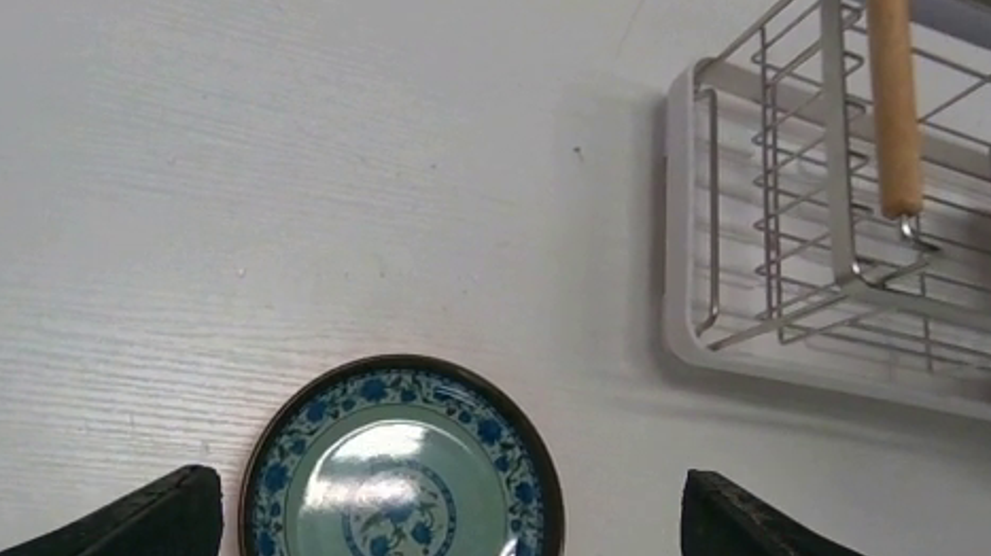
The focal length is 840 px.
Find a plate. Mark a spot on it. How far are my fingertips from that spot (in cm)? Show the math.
Where the fingertips would meet: pixel (446, 488), depth ≈ 14.9 cm
Plate: pixel (400, 525), depth ≈ 37.8 cm
Ahead = object depth - fingertip depth = 37.8 - 14.9 = 22.9 cm
Right of the fingertips ≈ -2.9 cm
Down from the fingertips ≈ 4.2 cm
Distance = √(ahead² + right² + down²) = √(22.9² + (-2.9)² + 4.2²) = 23.5 cm
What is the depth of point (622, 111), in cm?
48.4
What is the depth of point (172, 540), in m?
0.127
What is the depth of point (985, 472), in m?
0.533
